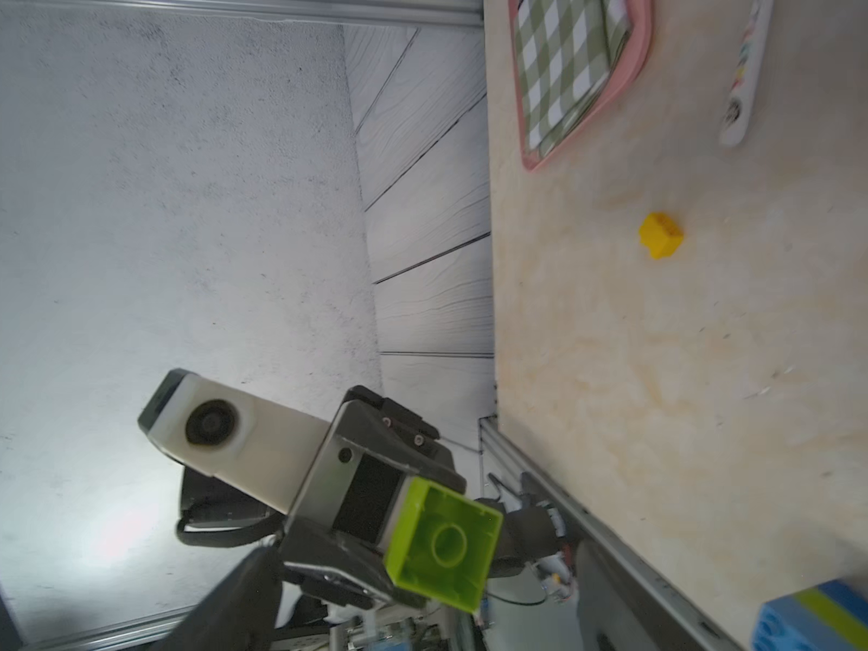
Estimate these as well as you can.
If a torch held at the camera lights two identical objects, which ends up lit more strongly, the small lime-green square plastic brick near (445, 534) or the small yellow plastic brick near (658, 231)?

the small lime-green square plastic brick

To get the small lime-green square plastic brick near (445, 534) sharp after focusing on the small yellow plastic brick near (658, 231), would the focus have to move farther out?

no

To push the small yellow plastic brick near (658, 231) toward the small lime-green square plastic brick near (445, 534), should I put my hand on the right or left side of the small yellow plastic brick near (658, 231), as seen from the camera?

right

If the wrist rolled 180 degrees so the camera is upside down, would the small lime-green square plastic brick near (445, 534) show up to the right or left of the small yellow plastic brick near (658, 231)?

right

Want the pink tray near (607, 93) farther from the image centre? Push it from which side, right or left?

left

